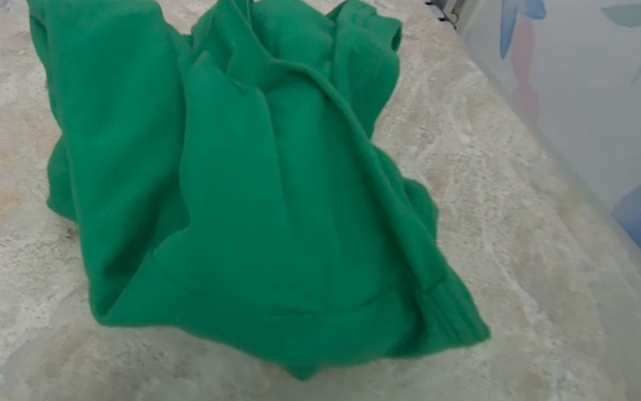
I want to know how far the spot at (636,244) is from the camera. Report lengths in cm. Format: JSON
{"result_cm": 35.9}

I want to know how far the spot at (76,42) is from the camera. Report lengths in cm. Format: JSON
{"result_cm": 15.9}

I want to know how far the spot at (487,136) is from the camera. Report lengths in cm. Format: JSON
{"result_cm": 31.4}

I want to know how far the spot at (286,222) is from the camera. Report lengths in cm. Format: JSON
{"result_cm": 14.5}

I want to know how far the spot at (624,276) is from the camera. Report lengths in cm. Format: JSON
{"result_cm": 26.4}

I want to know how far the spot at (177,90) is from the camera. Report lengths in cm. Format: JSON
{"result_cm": 16.5}

